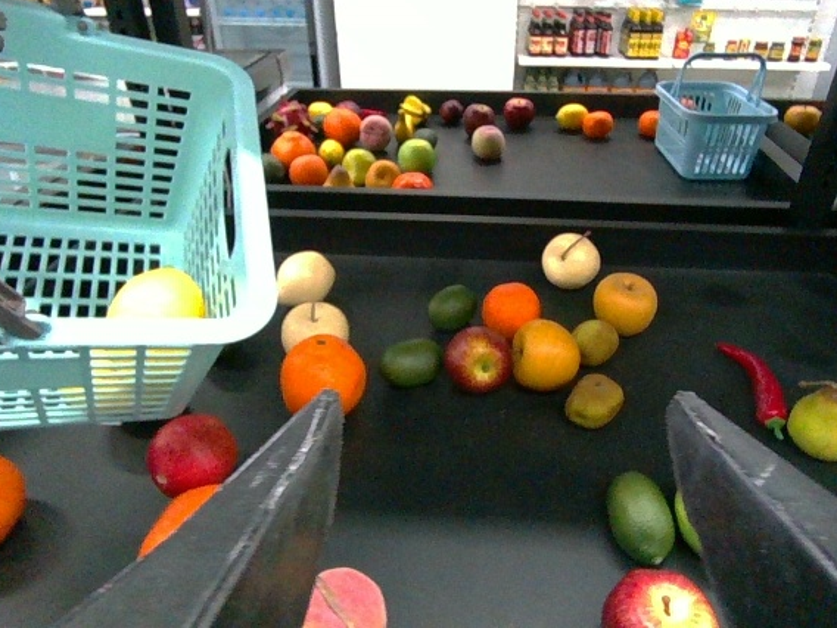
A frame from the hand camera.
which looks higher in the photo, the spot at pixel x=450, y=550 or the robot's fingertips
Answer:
The robot's fingertips are higher in the photo.
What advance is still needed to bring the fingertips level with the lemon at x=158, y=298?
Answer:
That'd be 29.3 centimetres.
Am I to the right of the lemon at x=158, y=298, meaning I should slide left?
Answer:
yes
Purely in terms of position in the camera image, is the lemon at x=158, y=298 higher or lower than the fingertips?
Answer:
The lemon at x=158, y=298 is higher in the camera image.
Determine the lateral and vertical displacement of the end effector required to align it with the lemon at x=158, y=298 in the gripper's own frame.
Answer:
The gripper should go 22.8 centimetres to the left and 15.9 centimetres down.
